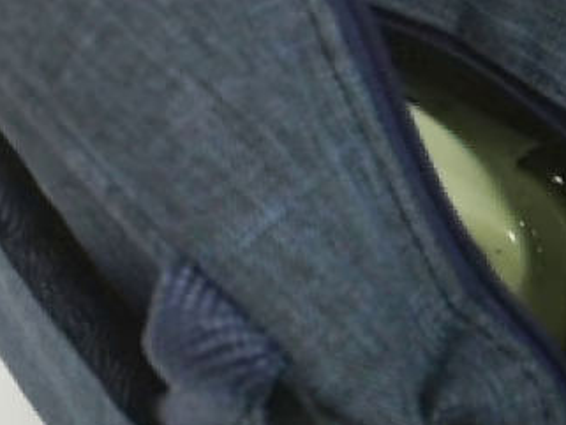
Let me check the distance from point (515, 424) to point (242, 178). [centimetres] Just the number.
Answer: 4.4
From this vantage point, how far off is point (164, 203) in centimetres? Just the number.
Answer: 10.0
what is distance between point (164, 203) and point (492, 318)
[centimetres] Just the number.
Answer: 4.1
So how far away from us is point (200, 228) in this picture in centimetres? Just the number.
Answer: 9.9
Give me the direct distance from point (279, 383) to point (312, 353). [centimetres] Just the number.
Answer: 0.7
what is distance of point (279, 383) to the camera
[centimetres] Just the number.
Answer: 10.2
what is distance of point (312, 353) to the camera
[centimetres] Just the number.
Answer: 9.7
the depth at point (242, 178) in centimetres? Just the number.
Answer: 10.0
